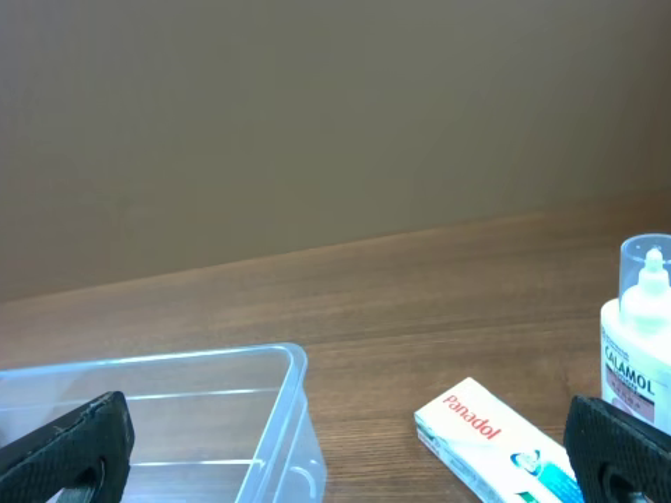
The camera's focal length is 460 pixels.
Question: Estimate the real-world distance between point (x=462, y=467) and point (x=207, y=24). Answer in a sentence.
Answer: The real-world distance between point (x=462, y=467) and point (x=207, y=24) is approximately 0.530 m.

Question: Say whether point (x=199, y=56) is located less than 0.4 m from the camera that shot this.
Answer: No.

Question: How far is point (x=154, y=44) from point (x=46, y=27)? Answer in a sentence.
Answer: Point (x=154, y=44) and point (x=46, y=27) are 0.135 m apart.

Question: How far does point (x=199, y=56) sit from point (x=99, y=168)? Answer in a sentence.
Answer: The straight-line distance between point (x=99, y=168) and point (x=199, y=56) is 0.221 m.

Question: So how much further back is point (x=207, y=24) than point (x=462, y=467), then? Answer in a sentence.
Answer: From the viewpoint, point (x=207, y=24) is farther than point (x=462, y=467) by approximately 0.270 m.

